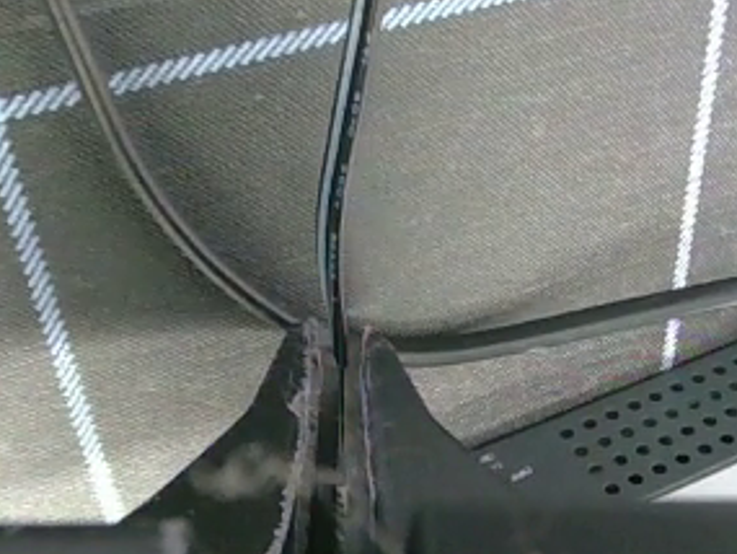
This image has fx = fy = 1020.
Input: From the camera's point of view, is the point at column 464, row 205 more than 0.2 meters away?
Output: no
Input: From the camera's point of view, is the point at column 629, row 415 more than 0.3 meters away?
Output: no
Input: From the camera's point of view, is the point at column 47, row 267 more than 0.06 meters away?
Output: yes
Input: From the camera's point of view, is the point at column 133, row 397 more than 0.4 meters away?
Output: no
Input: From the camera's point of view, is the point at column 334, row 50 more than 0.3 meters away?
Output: no
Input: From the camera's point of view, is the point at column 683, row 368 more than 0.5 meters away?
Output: no
